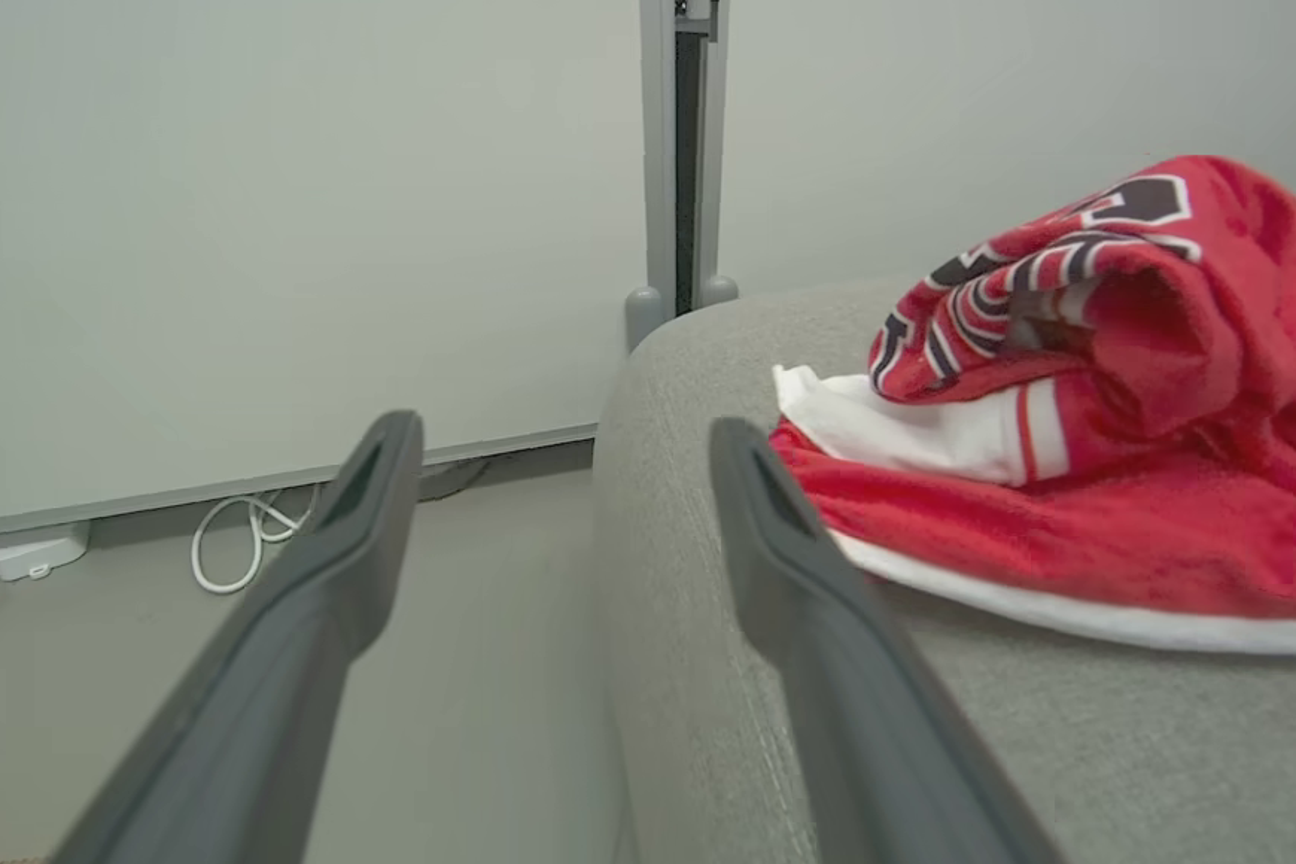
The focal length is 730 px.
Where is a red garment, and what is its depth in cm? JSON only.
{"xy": [1177, 340], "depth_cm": 18.8}
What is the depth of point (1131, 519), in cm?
20.1
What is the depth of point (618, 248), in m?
0.710
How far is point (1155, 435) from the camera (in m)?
0.202
